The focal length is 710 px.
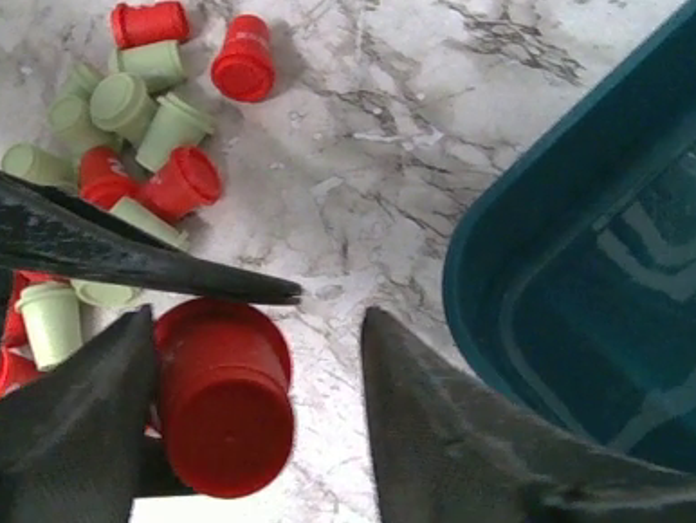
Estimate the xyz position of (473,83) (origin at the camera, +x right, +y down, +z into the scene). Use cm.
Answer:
(6.3, -9.0, 36.6)

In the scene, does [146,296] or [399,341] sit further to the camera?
[146,296]

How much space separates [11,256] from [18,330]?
279 millimetres

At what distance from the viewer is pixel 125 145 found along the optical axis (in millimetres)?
416

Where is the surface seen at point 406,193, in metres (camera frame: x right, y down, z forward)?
(0.028, -0.034, 0.356)

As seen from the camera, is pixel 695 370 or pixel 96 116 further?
pixel 96 116

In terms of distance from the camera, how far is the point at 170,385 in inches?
5.25

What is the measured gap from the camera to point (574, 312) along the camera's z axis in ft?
1.021

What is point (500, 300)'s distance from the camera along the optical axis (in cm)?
31.5

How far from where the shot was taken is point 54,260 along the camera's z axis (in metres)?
0.130

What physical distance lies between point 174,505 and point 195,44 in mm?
272

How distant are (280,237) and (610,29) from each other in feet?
0.624

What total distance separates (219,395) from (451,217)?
0.234m

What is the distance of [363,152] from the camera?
372mm

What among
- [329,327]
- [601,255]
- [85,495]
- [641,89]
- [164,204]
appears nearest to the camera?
[85,495]

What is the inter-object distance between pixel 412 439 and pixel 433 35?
0.322 metres

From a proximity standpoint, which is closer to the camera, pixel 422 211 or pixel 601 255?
pixel 601 255

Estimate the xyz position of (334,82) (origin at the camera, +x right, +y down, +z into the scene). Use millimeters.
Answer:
(-8, -99, 391)

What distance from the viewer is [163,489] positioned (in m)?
0.142

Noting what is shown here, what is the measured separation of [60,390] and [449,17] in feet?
1.108

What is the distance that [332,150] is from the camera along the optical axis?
0.378 meters

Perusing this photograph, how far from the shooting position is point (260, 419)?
0.131 meters

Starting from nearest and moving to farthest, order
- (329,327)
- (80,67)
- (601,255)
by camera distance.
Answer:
(601,255)
(329,327)
(80,67)
